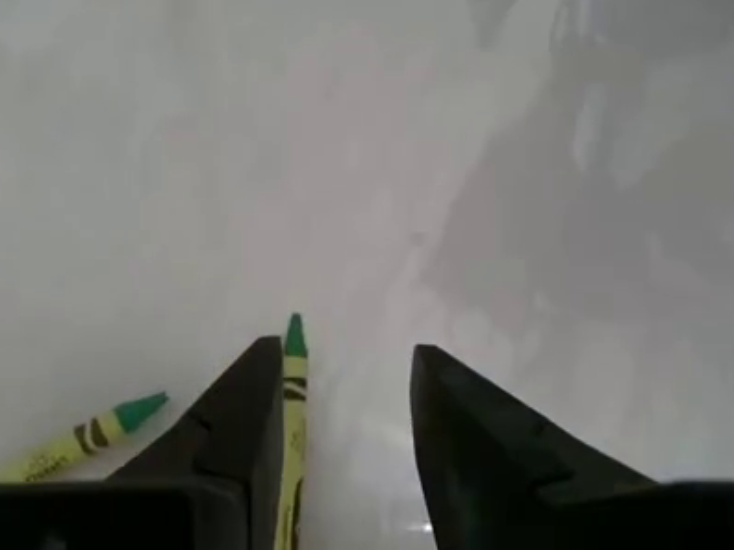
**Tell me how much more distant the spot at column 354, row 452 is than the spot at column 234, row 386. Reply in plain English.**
My estimate is 87 mm.

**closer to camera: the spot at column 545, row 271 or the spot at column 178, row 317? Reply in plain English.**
Pretty sure it's the spot at column 178, row 317.

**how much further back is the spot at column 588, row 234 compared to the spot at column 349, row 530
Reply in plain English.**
Roughly 48 mm.

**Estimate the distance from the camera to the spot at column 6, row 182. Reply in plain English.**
Roughly 175 mm.

